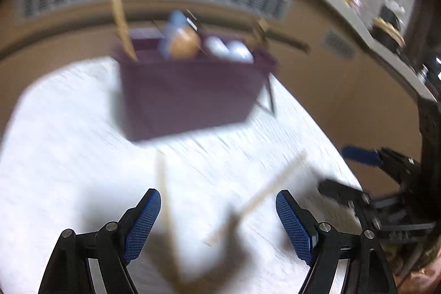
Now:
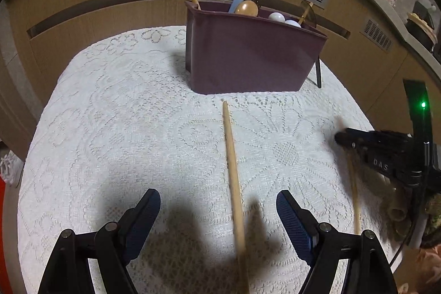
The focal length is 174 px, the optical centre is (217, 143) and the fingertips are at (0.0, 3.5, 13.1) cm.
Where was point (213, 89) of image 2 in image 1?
[148, 134]
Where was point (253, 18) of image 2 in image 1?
[188, 61]
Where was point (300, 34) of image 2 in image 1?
[245, 68]
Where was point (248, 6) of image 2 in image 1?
[185, 41]
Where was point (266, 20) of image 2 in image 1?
[204, 61]
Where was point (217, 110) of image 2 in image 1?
[150, 162]
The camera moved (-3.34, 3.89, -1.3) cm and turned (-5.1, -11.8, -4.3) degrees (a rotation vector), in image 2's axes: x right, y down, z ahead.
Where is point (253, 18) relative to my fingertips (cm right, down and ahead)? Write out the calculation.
Match in image 1: (188, 61)
Lens distortion: too large to triangulate
Depth by eye ≈ 13.5 cm
Right of the camera ≈ 3.5 cm
Down from the camera ≈ -12.2 cm
Offset = (right, down, depth) − fingertips = (3.5, -12.2, 13.5) − (0.0, 3.5, 13.1) = (3.5, -15.7, 0.4) cm
Would the fingertips close on that exact spot? no
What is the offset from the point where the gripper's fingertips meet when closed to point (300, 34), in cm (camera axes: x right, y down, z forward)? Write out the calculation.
Match in image 1: (245, 68)
Lens distortion: too large to triangulate
Depth by eye ≈ 15.7 cm
Right of the camera ≈ 9.7 cm
Down from the camera ≈ -12.7 cm
Offset = (right, down, depth) − fingertips = (9.7, -12.7, 15.7) − (0.0, 3.5, 13.1) = (9.7, -16.2, 2.6) cm
Would the fingertips close on that exact spot? no
